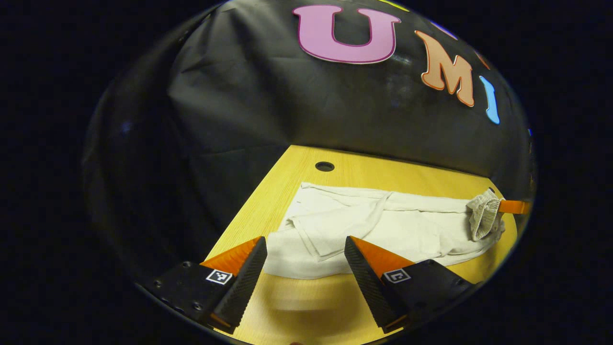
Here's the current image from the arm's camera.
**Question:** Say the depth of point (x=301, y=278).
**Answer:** 146 mm.

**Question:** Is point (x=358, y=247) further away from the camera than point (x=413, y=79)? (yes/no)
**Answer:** No.

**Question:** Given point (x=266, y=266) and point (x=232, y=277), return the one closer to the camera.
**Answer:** Point (x=232, y=277).

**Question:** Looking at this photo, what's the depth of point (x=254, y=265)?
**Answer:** 93 mm.

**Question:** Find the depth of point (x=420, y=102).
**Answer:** 206 mm.

